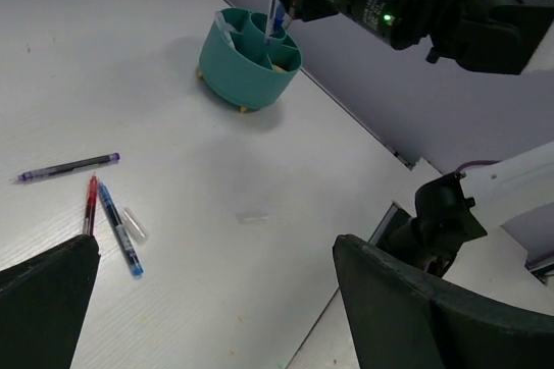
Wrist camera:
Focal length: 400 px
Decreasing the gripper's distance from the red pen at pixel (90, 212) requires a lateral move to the left.
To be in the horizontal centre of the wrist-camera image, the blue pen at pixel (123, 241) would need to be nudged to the right.
